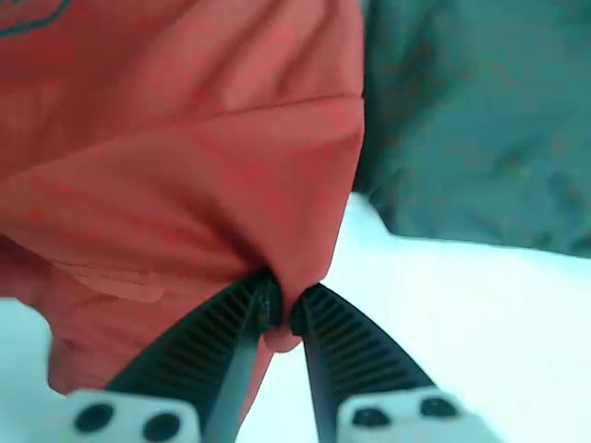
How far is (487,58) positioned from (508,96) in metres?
0.02

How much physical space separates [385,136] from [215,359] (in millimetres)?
131

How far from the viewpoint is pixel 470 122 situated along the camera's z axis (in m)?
0.19

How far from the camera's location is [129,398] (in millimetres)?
75

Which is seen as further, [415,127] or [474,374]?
[474,374]

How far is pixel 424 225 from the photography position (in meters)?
0.20

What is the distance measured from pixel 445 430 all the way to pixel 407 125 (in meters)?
0.14

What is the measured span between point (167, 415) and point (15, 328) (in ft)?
0.67

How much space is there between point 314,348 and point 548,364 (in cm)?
19.8

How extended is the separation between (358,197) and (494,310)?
99 millimetres

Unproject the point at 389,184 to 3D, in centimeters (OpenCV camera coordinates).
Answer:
(3.8, -1.7, 18.9)

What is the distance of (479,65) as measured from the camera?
0.18 m

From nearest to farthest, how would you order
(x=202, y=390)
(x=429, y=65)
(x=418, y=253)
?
(x=202, y=390) → (x=429, y=65) → (x=418, y=253)

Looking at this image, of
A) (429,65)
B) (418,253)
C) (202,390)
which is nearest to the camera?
(202,390)

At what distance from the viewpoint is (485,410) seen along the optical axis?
0.24 meters

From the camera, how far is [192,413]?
0.238 feet

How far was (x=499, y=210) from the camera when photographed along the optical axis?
7.90 inches

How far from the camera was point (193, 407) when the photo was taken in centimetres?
7.8

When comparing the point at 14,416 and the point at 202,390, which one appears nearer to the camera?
the point at 202,390

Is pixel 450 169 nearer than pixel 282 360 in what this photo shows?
Yes

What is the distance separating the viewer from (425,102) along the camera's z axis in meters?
0.18

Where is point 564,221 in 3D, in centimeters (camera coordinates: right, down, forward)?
(12.9, 0.0, 20.7)

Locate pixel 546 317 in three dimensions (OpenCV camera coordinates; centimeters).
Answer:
(13.3, 5.2, 23.1)
